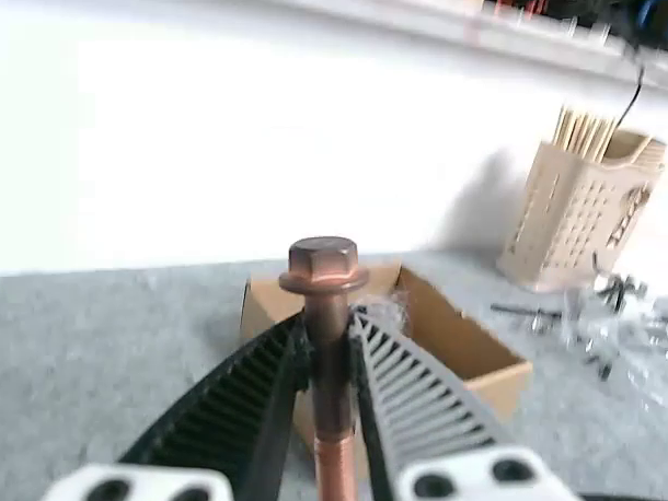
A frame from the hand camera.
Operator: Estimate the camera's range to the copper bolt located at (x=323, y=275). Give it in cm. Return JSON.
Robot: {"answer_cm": 11.9}
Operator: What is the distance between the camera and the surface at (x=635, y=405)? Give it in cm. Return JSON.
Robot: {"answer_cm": 45.9}
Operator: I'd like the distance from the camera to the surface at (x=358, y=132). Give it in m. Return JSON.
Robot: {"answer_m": 0.610}
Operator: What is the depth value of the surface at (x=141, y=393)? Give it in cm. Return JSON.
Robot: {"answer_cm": 35.0}
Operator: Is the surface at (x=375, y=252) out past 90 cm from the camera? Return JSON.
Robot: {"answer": false}
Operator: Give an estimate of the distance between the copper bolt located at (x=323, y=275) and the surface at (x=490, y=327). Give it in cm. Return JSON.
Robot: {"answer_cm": 47.4}
